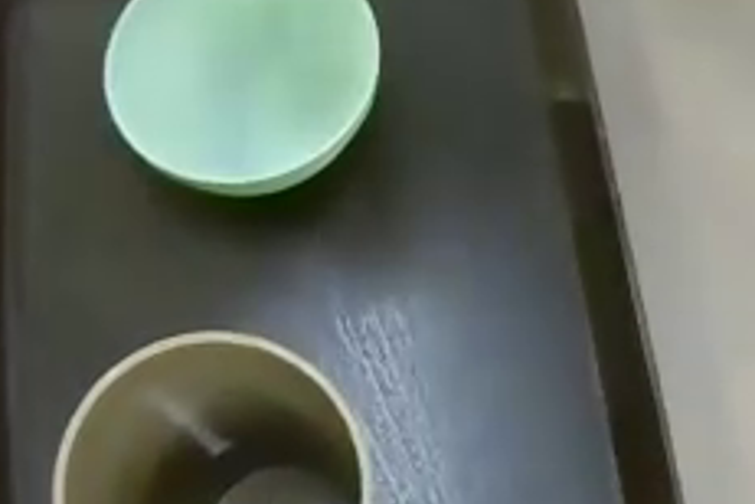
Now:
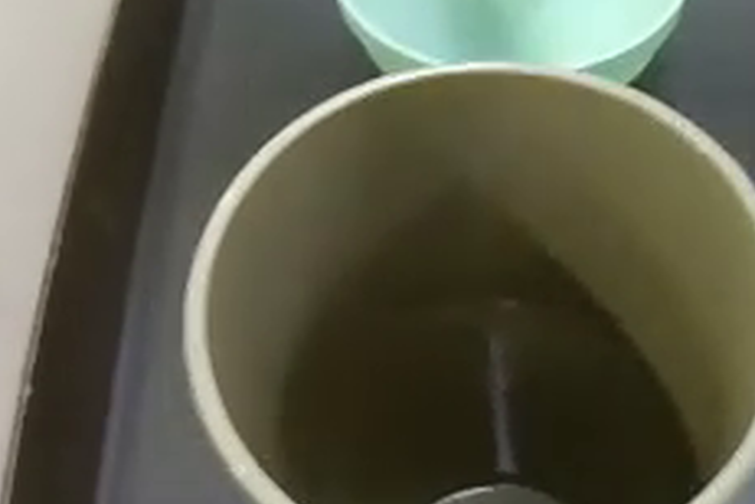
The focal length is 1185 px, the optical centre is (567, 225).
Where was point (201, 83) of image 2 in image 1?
[30, 159]
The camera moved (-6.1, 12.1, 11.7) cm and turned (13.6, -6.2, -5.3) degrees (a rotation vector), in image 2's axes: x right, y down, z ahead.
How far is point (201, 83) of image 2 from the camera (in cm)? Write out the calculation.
Same point in image 1: (30, 159)
Lens distortion: too large to triangulate
Depth: about 39.8 cm
